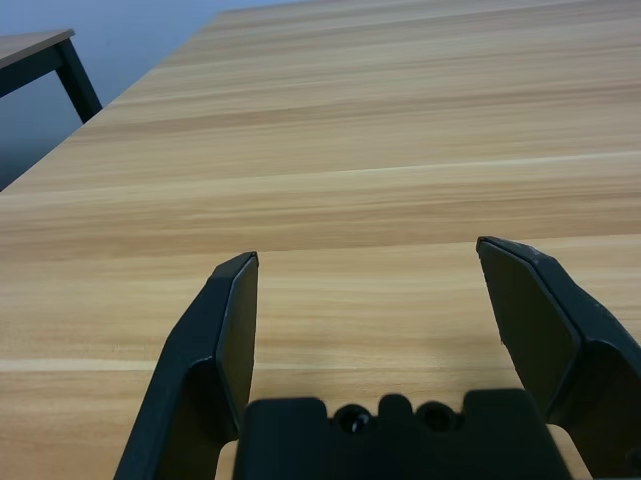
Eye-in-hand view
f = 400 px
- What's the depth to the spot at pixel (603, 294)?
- 186 millimeters
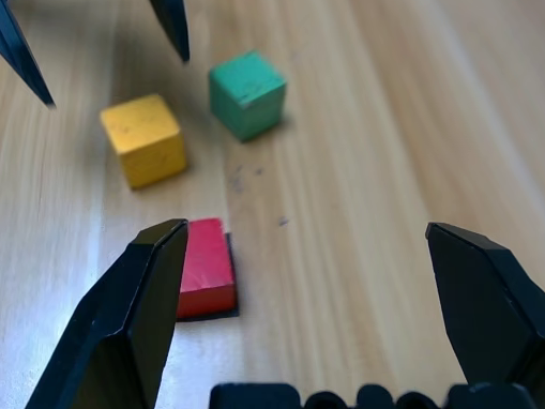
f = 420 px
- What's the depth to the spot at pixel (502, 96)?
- 367 millimeters
